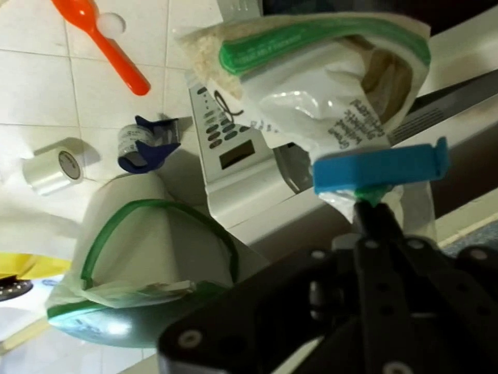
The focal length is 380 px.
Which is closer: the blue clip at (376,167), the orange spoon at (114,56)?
The blue clip.

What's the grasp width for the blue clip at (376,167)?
1.5 centimeters.

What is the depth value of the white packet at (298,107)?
15.1 centimeters.

